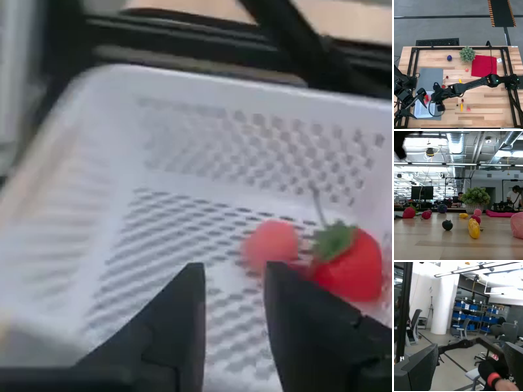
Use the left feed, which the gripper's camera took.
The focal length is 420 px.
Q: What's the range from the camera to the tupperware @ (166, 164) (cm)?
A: ~27.8 cm
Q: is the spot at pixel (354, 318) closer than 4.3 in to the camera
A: yes
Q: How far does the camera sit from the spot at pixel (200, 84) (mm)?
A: ~231 mm
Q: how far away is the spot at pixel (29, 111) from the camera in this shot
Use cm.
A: ~31.0 cm
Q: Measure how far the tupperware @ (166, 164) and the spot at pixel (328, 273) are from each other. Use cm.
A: ~12.2 cm
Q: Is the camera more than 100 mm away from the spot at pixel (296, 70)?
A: yes
